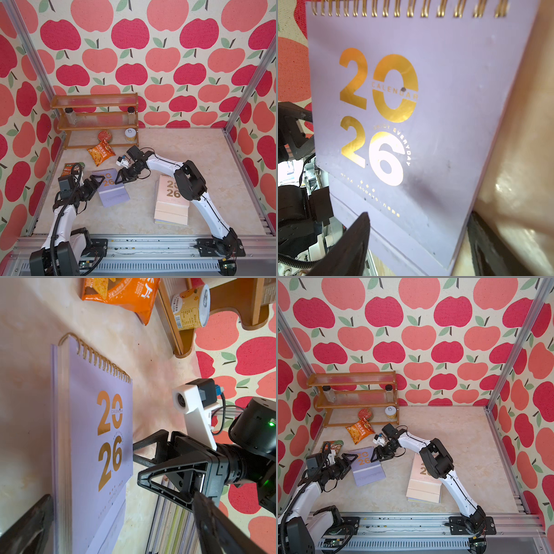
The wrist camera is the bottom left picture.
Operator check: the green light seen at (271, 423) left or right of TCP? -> Right
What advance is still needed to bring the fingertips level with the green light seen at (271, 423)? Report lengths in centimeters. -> 8.6 cm
